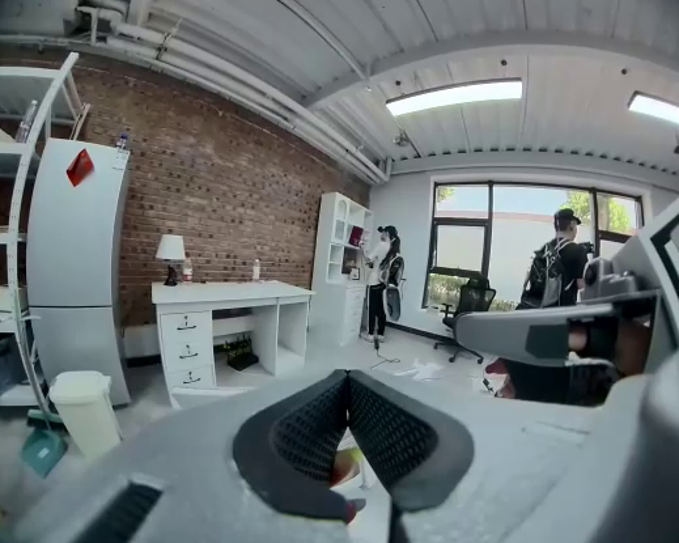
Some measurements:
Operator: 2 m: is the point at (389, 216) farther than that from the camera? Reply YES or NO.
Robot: YES
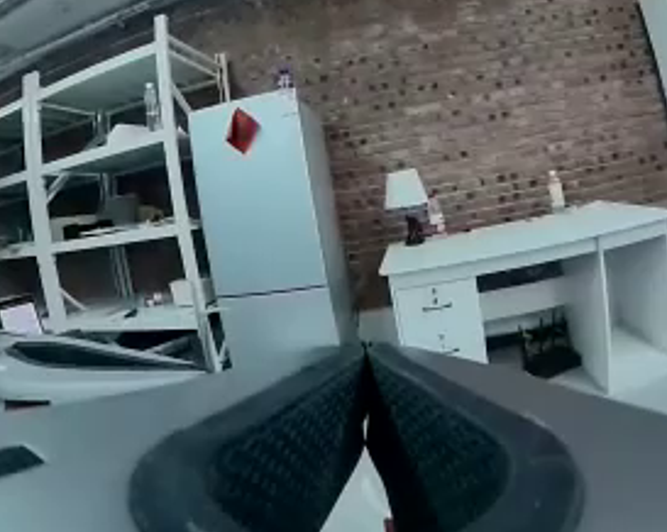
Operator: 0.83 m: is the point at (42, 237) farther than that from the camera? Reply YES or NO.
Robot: YES
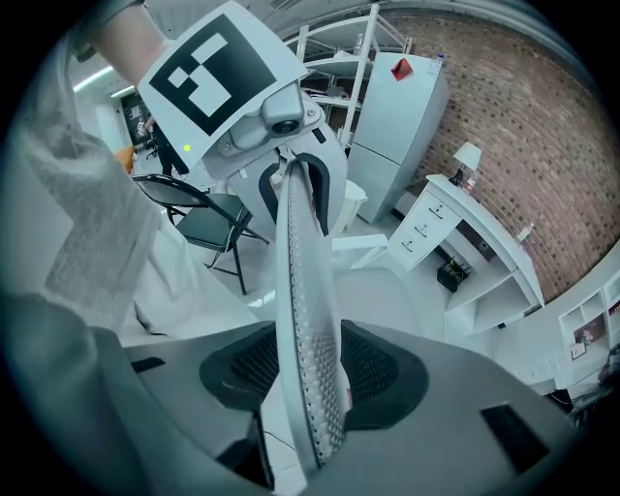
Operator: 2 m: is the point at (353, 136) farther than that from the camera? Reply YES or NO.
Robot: NO
